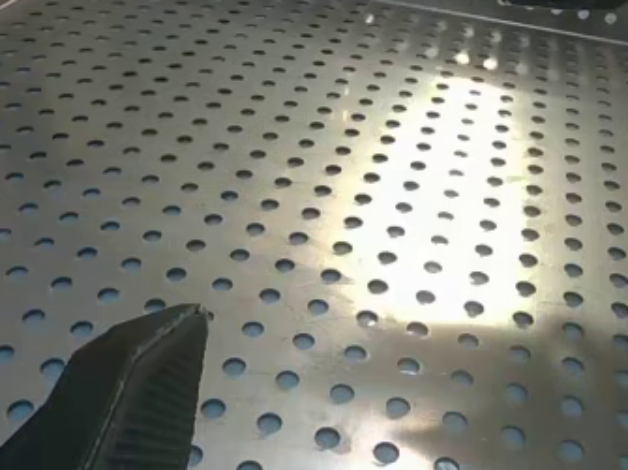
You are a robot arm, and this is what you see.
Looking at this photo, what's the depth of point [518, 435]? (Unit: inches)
Around 7.2 in

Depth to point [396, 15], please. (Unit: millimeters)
Around 408 mm

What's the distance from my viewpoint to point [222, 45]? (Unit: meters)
Around 0.363 m

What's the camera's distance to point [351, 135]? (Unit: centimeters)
Around 30.0 cm

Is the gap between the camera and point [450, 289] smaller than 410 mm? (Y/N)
Y

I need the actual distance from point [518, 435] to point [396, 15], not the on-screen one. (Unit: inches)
Around 11.1 in

